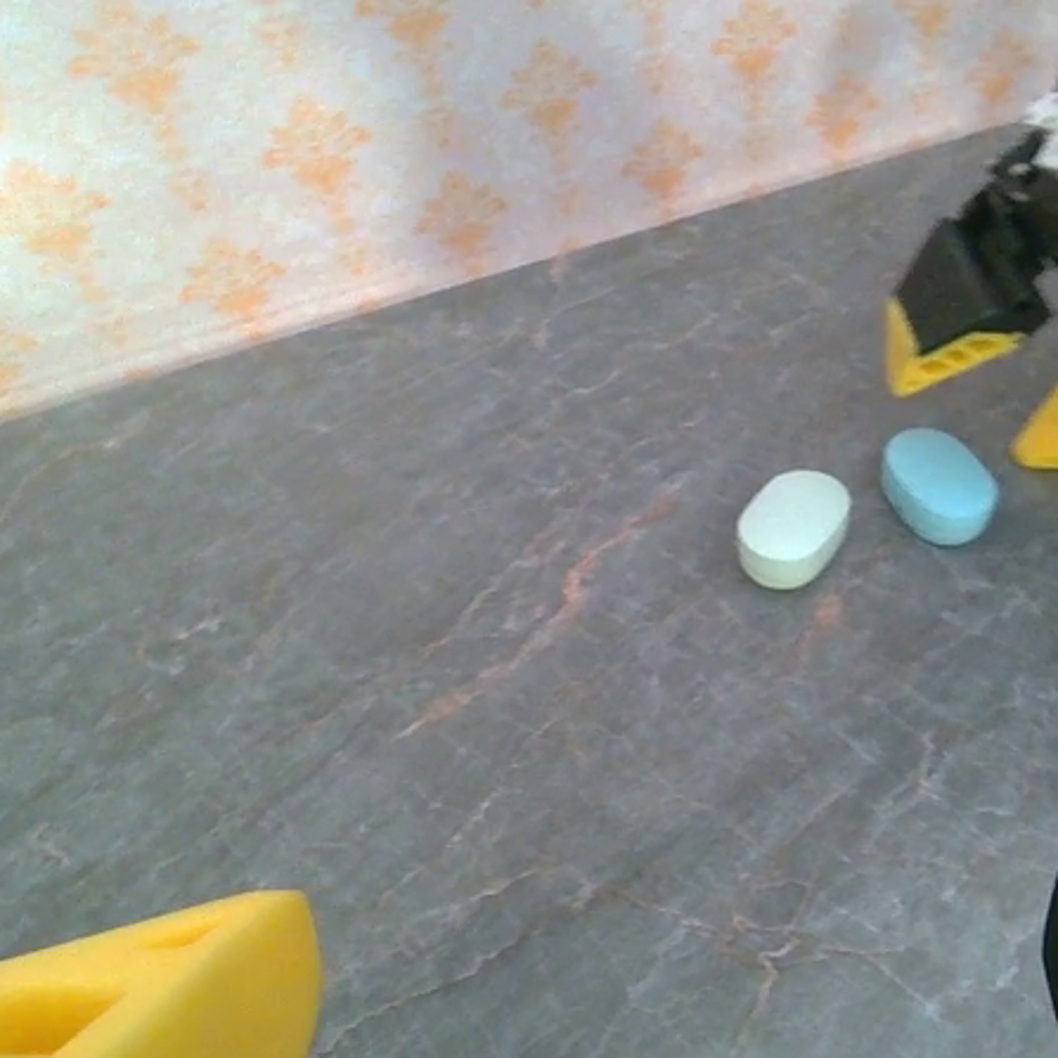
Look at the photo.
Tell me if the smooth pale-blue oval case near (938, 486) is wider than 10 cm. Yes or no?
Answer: No
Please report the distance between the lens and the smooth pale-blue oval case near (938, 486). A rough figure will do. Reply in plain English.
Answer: The camera sees the smooth pale-blue oval case near (938, 486) at a depth of 42 cm.
